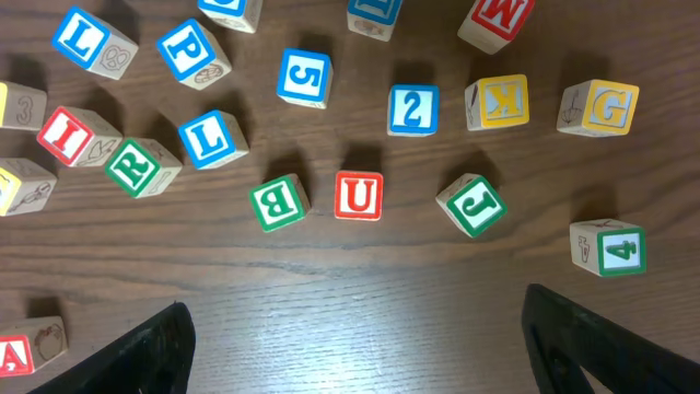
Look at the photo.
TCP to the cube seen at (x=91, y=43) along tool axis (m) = 0.173
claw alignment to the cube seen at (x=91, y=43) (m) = 0.165 to the left / 0.066 up
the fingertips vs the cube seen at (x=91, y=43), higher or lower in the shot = lower
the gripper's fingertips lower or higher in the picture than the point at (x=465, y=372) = higher
